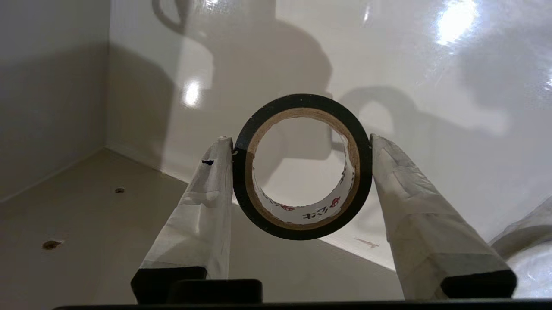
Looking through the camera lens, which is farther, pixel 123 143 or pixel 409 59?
pixel 123 143

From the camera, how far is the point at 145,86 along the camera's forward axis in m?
0.25

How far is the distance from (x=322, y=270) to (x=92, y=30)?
274mm

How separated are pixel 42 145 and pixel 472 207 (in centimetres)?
34.9

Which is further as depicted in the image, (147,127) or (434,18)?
(147,127)

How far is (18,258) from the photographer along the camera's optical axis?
0.561ft

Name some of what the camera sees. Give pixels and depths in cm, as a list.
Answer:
- black tape roll (303, 165): 25.3 cm

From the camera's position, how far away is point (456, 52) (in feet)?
0.64

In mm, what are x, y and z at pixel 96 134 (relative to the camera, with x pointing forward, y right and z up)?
(266, -172, 24)

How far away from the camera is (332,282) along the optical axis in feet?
0.80

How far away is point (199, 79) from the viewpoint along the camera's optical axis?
9.44 inches

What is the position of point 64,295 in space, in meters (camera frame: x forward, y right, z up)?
(0.163, -0.125, -0.080)

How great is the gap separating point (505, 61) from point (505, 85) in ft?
0.06

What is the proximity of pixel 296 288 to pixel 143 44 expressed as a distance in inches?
9.40

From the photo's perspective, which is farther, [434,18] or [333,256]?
[333,256]

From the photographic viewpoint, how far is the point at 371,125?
0.746ft

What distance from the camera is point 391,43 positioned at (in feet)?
0.66

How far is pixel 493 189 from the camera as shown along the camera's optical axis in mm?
228
